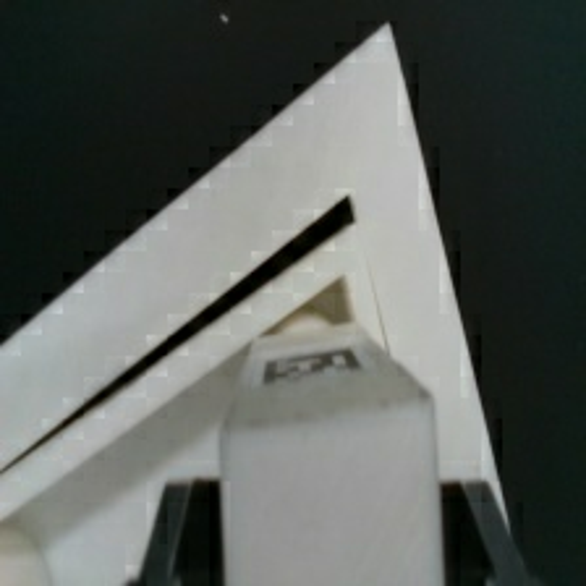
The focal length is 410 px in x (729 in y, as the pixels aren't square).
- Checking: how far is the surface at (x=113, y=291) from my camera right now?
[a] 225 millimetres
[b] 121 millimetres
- [b] 121 millimetres
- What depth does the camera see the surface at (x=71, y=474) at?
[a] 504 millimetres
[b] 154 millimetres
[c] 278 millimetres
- [b] 154 millimetres
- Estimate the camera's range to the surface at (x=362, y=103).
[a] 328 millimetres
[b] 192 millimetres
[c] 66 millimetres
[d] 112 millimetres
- [d] 112 millimetres
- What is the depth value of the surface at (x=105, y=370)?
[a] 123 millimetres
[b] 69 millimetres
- [a] 123 millimetres
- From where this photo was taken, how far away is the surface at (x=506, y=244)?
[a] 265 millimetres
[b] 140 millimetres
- [b] 140 millimetres
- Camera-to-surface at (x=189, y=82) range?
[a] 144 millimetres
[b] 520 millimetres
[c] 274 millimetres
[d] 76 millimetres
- [a] 144 millimetres
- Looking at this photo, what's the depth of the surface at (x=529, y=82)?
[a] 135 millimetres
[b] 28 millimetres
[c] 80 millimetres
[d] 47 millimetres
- [a] 135 millimetres
